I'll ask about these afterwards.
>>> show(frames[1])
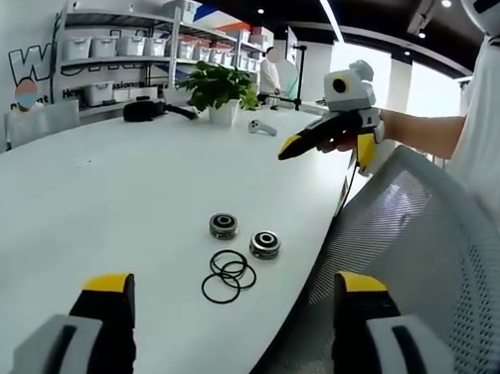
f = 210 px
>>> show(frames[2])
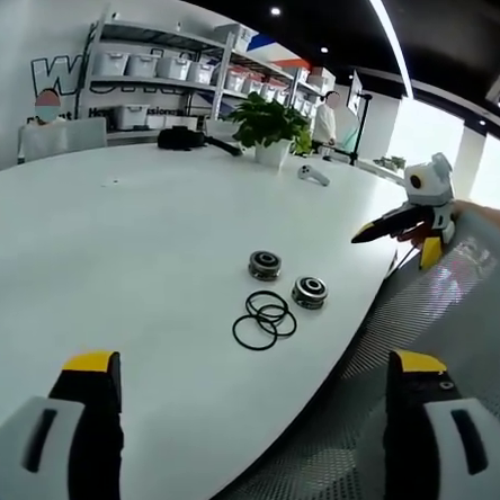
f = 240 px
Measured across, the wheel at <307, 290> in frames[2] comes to 0.041 m.
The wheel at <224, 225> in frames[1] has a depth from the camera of 0.293 m.
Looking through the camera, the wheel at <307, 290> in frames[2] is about 0.264 m away.
